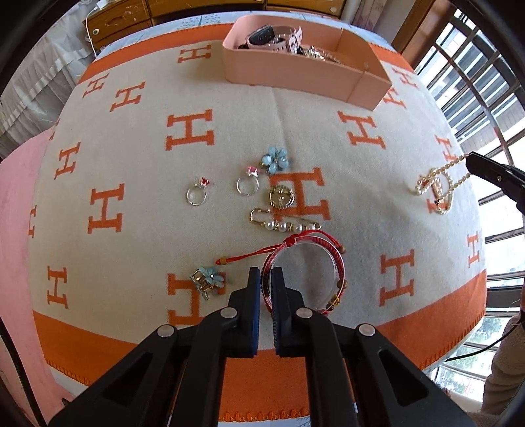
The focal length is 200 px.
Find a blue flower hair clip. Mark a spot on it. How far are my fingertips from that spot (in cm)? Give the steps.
Where the fingertips would meet: pixel (261, 275), depth ~ 13.1 cm
Blue flower hair clip: pixel (276, 160), depth ~ 14.7 cm
Forward = object depth - fingertip depth = 14.7 - 13.1 = 1.6 cm
Right of the fingertips ~ 1.1 cm
Down from the fingertips ~ -8.2 cm
Straight-line distance = sqrt(forward**2 + right**2 + down**2) = sqrt(1.6**2 + 1.1**2 + (-8.2)**2) = 8.4 cm
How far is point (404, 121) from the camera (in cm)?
18.7
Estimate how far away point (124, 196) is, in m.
0.147
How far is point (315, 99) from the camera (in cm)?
18.0
